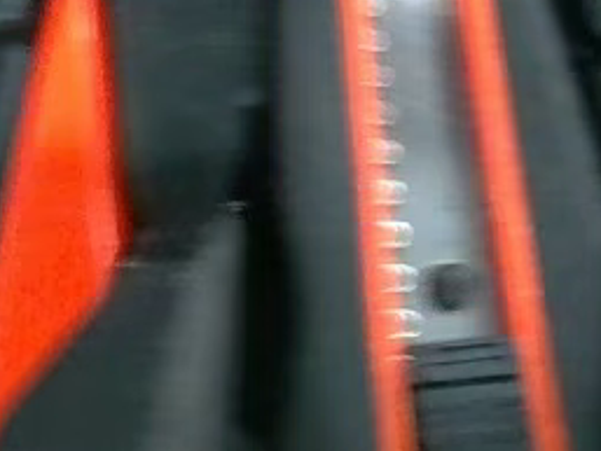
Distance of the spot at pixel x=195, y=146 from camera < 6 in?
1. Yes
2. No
1.

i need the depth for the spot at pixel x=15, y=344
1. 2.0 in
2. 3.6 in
2.

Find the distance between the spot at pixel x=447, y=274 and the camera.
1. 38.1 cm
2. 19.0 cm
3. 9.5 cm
3.

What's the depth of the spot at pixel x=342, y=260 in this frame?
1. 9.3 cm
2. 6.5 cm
1.

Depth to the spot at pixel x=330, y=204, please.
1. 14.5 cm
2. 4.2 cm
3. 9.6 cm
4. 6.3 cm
3.

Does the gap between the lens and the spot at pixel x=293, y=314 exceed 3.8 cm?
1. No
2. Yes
2.

